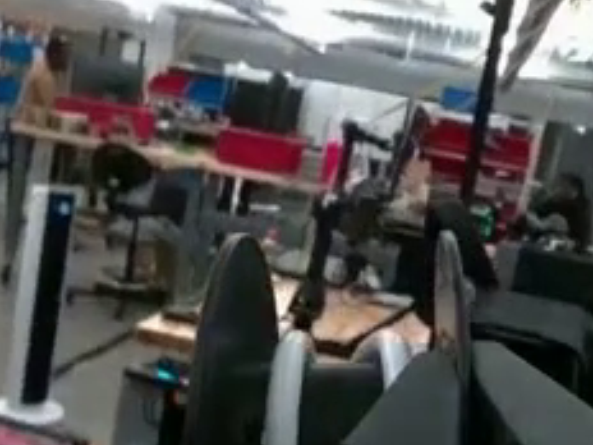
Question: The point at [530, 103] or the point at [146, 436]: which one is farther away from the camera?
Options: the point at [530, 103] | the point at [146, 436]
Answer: the point at [530, 103]

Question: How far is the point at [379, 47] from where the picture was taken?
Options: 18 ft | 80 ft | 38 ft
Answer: 18 ft

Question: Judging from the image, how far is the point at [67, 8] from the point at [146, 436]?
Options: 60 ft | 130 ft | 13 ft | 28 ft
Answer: 13 ft

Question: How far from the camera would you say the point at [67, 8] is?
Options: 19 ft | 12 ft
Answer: 19 ft

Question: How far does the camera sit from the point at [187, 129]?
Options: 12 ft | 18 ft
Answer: 18 ft

